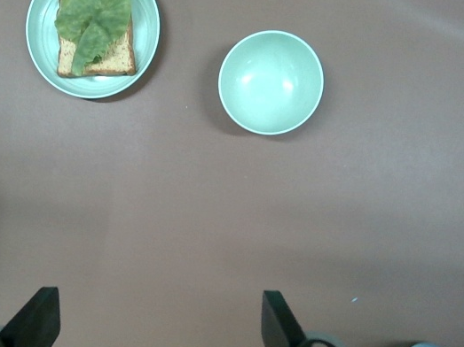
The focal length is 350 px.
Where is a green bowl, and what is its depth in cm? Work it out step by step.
Location: (271, 77)
Edge pixels: (218, 82), (323, 82)
Apparent span = 323 − 218 = 105 px
Real span ≈ 13.5 cm
Distance = focal length × real span / apparent span = 350 × 13.5 / 105 = 45.0 cm
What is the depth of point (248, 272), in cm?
52.0
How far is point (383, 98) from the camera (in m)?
0.486
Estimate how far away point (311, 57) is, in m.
0.443
